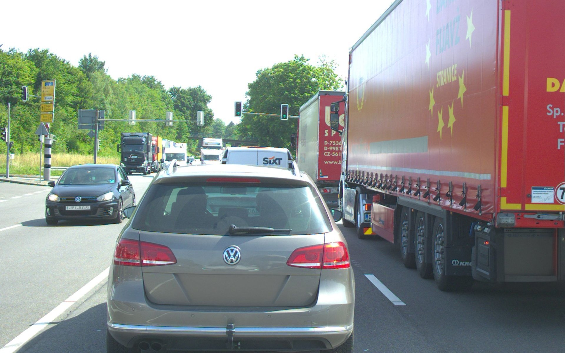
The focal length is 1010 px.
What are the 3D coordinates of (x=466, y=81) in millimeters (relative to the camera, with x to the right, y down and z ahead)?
(1930, -941, 10473)

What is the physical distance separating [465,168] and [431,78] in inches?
95.4

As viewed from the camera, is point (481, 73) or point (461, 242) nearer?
point (481, 73)

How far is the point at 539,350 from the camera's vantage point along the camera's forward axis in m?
8.40

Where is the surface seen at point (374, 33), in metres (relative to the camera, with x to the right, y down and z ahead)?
(1.76, -2.61, 18.96)

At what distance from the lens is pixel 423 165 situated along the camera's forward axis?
13.2m

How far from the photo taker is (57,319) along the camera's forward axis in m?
9.35

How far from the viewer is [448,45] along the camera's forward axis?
1145 cm

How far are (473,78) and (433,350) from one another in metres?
3.22

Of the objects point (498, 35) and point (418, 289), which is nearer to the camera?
point (498, 35)

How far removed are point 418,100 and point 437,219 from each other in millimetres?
1882

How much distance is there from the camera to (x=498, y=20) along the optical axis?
9021mm

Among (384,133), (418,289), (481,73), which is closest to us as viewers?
(481,73)

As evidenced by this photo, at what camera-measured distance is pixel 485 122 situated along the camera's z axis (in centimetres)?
964

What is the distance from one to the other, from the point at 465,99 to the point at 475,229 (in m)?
1.57

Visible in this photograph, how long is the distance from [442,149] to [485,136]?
2.08 metres

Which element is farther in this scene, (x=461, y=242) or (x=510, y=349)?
(x=461, y=242)

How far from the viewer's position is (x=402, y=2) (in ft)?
50.3

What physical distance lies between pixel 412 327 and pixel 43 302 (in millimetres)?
3935

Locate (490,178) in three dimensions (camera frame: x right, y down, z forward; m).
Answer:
(1.94, 0.05, 9.29)

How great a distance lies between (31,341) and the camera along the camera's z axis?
833cm

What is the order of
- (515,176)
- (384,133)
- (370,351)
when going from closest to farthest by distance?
(370,351)
(515,176)
(384,133)

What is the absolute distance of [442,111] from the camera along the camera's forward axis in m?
11.9
